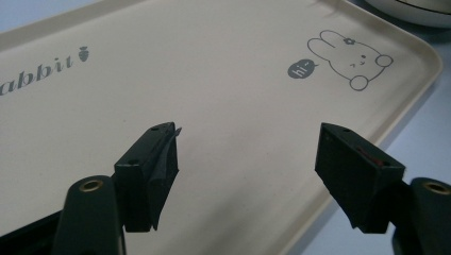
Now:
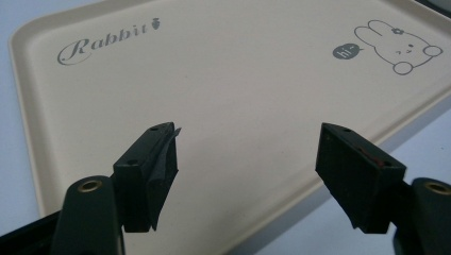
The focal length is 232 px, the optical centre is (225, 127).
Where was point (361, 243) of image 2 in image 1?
out of view
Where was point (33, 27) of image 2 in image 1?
out of view
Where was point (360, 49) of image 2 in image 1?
[315, 65]
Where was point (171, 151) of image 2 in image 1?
on the gripper
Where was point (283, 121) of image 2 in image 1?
[241, 164]
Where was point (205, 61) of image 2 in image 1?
[146, 97]
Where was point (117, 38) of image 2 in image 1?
[34, 77]
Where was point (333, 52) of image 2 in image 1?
[288, 71]
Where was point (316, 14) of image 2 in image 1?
[266, 27]
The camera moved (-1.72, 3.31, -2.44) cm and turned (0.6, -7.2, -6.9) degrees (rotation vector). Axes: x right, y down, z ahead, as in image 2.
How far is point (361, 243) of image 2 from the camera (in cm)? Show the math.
Same point in image 1: out of view, so can't triangulate
Depth ~ 13.1 cm
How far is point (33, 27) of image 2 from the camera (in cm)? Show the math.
Same point in image 1: out of view, so can't triangulate
Depth ~ 21.9 cm
